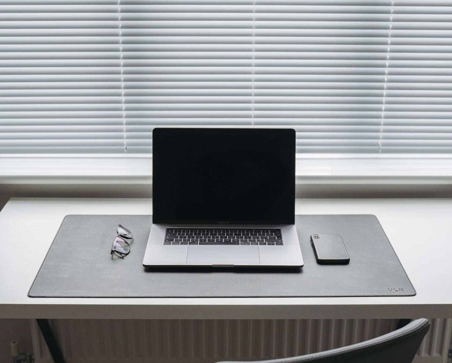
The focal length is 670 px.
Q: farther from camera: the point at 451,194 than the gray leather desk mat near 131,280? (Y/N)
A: Y
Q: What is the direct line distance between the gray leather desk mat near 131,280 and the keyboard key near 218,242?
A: 22.9 cm
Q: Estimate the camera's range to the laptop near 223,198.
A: 162.5 cm
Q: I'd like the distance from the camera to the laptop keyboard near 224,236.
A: 158.9 cm
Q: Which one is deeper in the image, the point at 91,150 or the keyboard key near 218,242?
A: the point at 91,150
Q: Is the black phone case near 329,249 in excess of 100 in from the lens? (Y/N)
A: N
